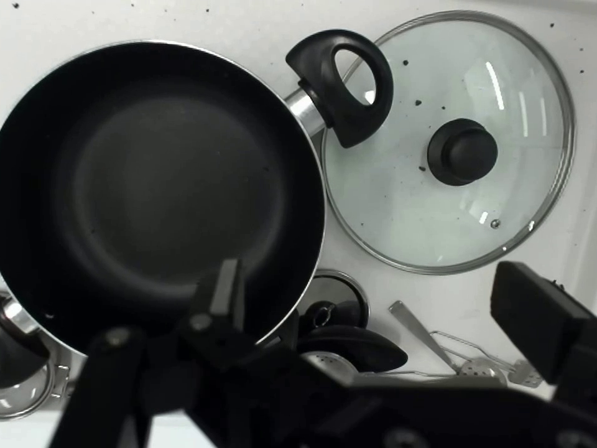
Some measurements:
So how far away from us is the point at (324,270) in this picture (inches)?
18.5 in
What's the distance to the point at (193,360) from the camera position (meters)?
0.109 m
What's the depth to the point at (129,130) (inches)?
16.4 in
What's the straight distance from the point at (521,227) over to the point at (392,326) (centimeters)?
17.0 cm
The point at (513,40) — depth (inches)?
17.5 in
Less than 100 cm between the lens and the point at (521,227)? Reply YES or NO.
YES
